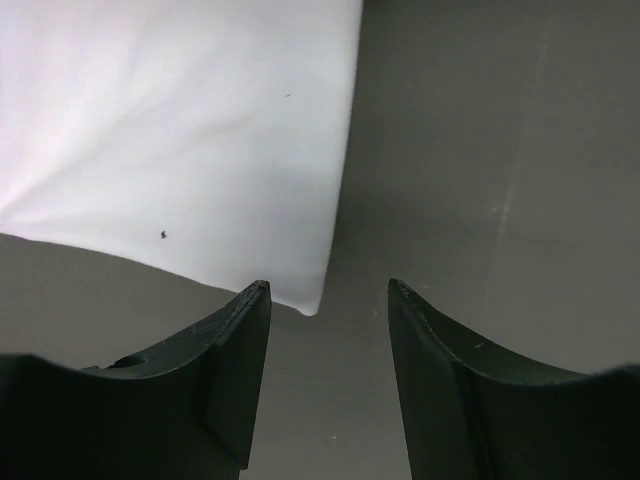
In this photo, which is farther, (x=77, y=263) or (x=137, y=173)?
(x=77, y=263)

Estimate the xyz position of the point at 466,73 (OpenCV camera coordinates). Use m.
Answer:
(0.053, -0.063, 0.145)

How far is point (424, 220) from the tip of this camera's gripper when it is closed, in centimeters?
5.1

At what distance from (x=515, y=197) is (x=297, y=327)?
0.113 meters

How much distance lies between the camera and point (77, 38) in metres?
0.167

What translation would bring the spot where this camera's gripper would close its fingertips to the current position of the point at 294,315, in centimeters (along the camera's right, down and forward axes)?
(-1.6, 1.7, 4.0)

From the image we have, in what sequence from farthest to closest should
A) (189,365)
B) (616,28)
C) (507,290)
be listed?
(507,290) > (616,28) > (189,365)

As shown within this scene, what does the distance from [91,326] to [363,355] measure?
15.5 cm

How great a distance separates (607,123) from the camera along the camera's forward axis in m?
0.140

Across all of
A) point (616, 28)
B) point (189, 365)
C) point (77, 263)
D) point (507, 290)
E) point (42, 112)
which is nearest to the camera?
point (189, 365)

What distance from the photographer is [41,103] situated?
18.4cm

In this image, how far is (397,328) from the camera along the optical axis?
0.127 meters

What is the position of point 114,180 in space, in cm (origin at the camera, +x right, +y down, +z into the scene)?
(-10.2, -2.9, 18.7)

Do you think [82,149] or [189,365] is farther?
[82,149]

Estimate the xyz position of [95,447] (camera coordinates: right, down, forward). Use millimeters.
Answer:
(-27, 25, 46)

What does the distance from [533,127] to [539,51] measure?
2.6 cm

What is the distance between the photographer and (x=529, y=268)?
0.159 m

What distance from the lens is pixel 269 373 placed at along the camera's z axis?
0.202 metres

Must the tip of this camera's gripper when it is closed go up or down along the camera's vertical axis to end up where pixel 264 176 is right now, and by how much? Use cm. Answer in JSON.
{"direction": "up", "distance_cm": 4.7}

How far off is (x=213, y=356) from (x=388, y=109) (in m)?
0.117

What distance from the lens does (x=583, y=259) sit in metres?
0.153

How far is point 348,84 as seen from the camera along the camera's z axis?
150mm

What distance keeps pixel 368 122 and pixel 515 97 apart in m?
0.055

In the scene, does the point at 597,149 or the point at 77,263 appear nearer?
the point at 597,149

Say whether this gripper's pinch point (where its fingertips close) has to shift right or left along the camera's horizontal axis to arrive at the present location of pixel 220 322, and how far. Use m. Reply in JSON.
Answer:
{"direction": "left", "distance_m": 0.028}

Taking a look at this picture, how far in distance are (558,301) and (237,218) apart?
142 millimetres

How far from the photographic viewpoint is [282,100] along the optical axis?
0.156 metres
